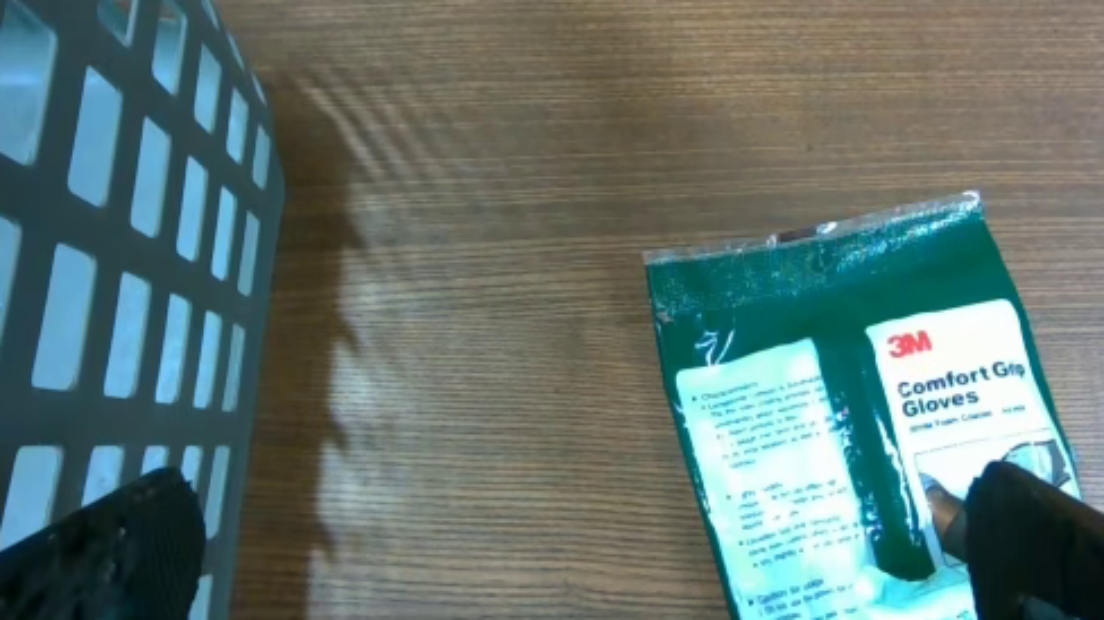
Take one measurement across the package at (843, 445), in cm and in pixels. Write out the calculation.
True span ≈ 13.0 cm
Edges: (691, 474), (1053, 406)
Span in pixels = √((1053 − 691)² + (474 − 406)²) = 368 px
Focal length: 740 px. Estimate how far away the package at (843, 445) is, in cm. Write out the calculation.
Distance from the camera = focal length × true span / span in pixels = 740 × 13.0 / 368 = 26.1 cm
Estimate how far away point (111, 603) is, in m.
0.07
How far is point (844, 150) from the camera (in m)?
0.30
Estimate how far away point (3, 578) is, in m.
0.07
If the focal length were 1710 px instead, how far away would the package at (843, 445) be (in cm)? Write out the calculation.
Distance from the camera = focal length × true span / span in pixels = 1710 × 13.0 / 368 = 60.4 cm
